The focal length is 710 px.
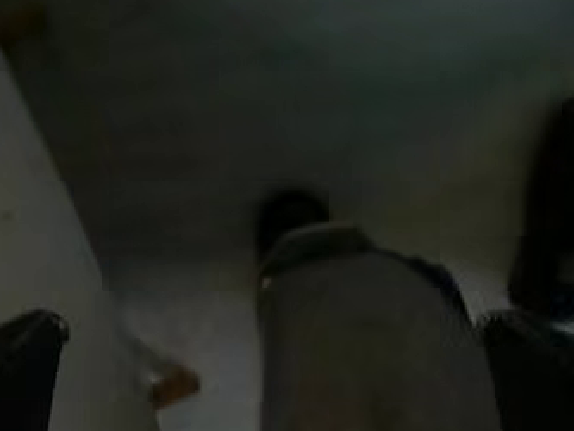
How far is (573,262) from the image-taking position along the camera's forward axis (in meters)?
0.597

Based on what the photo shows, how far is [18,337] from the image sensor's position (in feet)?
0.305

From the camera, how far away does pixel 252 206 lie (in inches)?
25.31

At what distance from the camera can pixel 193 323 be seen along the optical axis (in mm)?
656

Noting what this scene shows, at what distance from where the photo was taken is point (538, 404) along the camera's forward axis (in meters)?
0.097

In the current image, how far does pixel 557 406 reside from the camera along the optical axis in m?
0.091

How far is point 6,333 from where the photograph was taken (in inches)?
3.68

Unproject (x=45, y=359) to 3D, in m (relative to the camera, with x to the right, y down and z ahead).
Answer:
(-0.035, 0.021, 0.100)

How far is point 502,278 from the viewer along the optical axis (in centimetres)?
67.2

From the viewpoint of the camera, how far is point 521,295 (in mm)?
661
